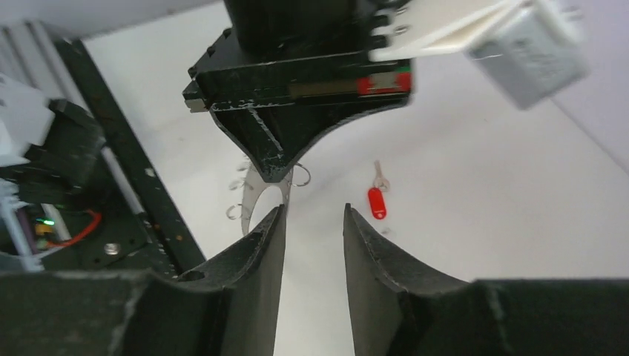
> Which one is deeper in the image, the spot at pixel (255,287) or the spot at pixel (305,174)?
The spot at pixel (305,174)
> Which one is deeper in the image, the spot at pixel (389,170) or the spot at pixel (423,90)?
The spot at pixel (423,90)
> Which one is deeper in the image, the spot at pixel (183,340) or the spot at pixel (406,188)?
The spot at pixel (406,188)
> Where along the depth axis is the spot at pixel (133,155), counting from the camera?
17.2 in
> Estimate how far the spot at pixel (305,174) lies from the spot at pixel (183,340) in the physical scene.
16.9 in
